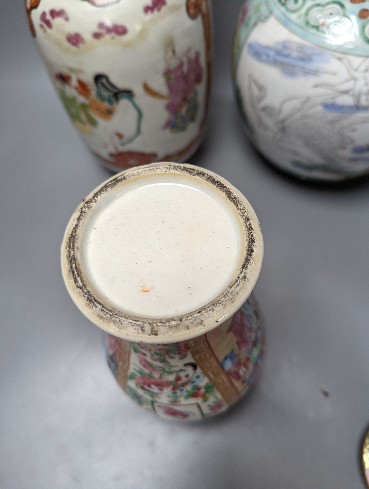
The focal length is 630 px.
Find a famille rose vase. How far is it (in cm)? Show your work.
Position in the image: (171, 285)
Edges: (139, 166), (206, 416)
Span in the image = √((206 − 139)² + (416 − 166)²) = 259 px
True span ≈ 13.0 cm
Depth = focal length × true span ÷ span in the image = 630 × 13.0 ÷ 259 = 31.6 cm
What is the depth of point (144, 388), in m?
0.338
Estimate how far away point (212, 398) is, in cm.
34.2
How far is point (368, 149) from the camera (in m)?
0.402
